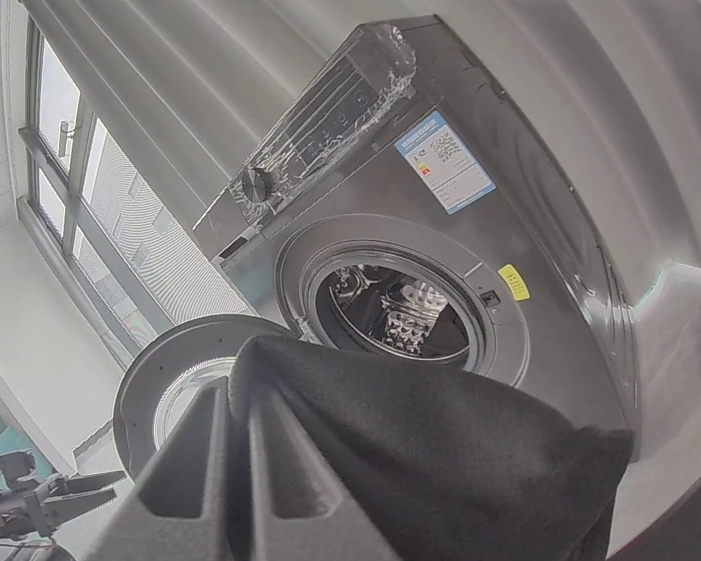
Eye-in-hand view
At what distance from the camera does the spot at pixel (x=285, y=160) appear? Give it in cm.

48.2 cm.

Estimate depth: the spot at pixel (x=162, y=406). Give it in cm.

60.7 cm.

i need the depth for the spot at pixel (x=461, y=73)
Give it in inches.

19.0 in.

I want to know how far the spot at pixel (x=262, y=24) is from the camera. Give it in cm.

78.7 cm.

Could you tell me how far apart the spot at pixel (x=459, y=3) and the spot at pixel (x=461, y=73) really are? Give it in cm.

26.2 cm.

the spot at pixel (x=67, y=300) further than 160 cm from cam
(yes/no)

Yes.

